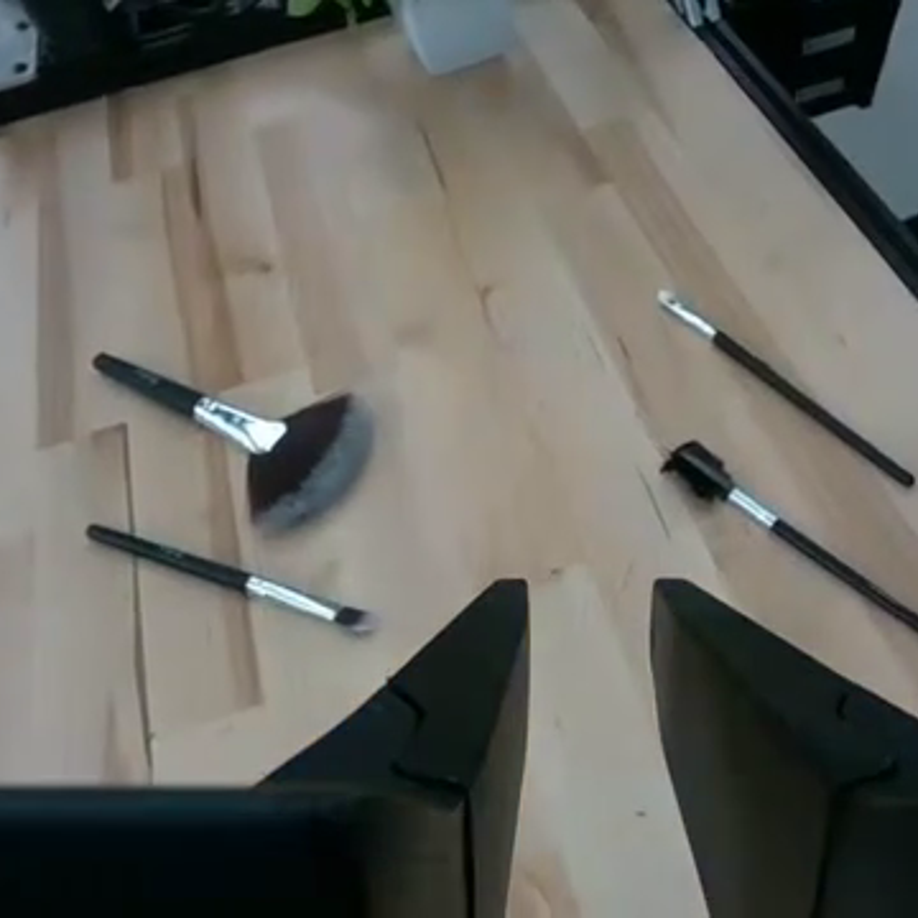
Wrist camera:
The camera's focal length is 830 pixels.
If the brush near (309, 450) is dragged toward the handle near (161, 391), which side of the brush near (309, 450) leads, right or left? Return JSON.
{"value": "left"}

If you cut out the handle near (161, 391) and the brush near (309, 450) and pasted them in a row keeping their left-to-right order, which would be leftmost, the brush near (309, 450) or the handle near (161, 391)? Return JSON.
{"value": "the handle"}

